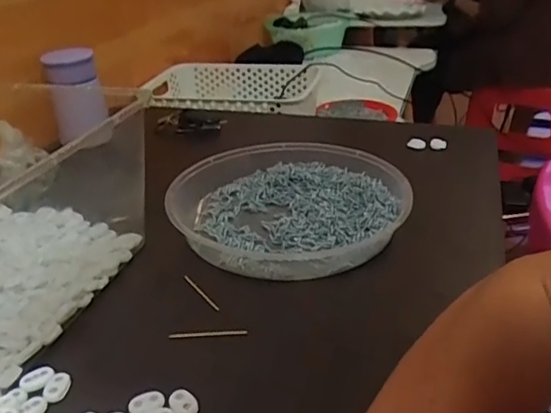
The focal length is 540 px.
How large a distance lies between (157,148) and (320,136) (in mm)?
249

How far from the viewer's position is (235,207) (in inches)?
22.72

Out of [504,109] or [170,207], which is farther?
[504,109]

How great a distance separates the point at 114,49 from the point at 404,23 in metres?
0.95

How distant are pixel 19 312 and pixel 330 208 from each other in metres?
0.29

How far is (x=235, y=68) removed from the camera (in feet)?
3.65

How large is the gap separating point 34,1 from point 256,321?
94.0cm

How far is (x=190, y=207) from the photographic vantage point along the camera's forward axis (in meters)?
0.54

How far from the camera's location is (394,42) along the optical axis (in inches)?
74.30

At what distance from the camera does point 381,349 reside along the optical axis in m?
0.41

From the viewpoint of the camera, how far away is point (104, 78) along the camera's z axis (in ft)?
4.21

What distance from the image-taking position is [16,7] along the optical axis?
3.530 ft

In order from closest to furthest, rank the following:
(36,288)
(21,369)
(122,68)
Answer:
(21,369), (36,288), (122,68)

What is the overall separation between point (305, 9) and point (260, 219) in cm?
149.3

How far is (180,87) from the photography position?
1132 millimetres

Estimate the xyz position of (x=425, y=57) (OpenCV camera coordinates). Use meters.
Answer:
(0.399, -0.397, 1.450)

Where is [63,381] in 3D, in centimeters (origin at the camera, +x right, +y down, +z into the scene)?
(-14.4, 11.9, 37.0)

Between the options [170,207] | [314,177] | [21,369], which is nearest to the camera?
[21,369]

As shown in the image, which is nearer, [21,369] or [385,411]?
[385,411]

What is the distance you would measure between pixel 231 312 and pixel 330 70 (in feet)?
2.63

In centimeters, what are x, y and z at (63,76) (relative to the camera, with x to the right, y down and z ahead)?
(-29.0, -17.8, 74.5)

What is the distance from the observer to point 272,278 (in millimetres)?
464

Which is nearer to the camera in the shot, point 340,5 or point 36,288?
point 36,288
